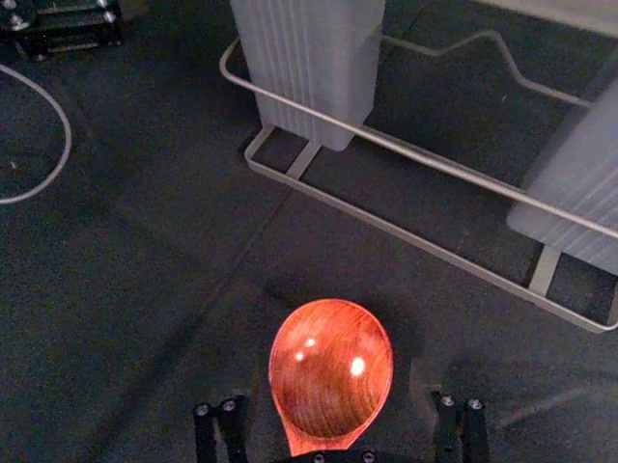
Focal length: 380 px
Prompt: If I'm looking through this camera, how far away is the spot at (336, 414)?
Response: 7.3 in

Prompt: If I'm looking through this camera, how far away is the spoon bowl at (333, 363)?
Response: 7.6 in

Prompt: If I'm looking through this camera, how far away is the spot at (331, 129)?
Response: 8.1 in

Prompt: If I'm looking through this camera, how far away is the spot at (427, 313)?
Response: 8.7 in

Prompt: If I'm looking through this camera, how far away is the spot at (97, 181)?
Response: 10.8 in

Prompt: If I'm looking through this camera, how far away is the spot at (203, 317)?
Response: 9.0 in

